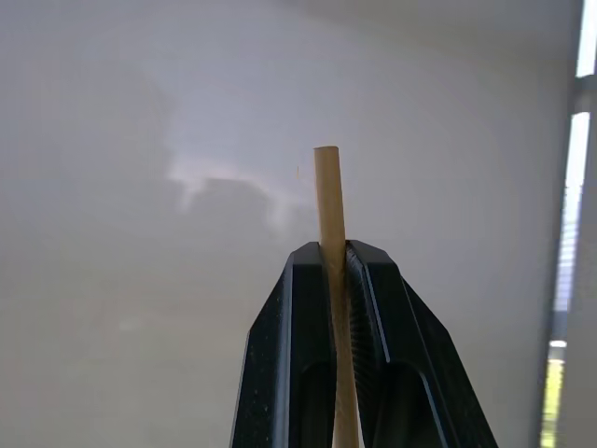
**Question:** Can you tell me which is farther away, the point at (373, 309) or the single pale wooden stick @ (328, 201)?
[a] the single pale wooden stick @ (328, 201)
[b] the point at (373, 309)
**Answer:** [a]

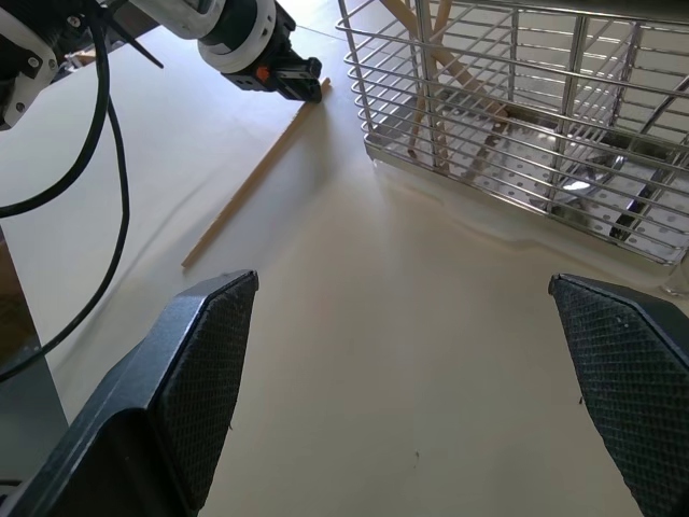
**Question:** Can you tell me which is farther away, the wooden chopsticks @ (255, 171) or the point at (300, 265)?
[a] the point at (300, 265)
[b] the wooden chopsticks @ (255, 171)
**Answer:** [b]

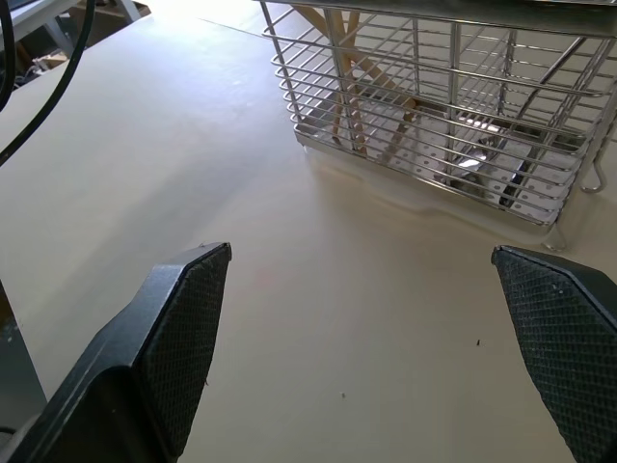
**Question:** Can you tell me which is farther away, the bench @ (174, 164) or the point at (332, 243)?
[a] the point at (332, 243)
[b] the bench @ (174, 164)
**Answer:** [b]

